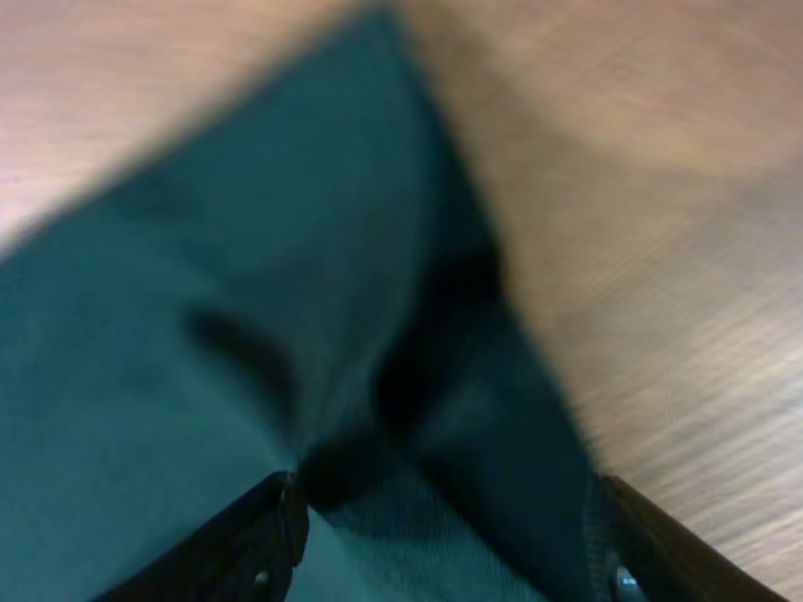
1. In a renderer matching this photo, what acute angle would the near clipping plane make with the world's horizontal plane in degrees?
19
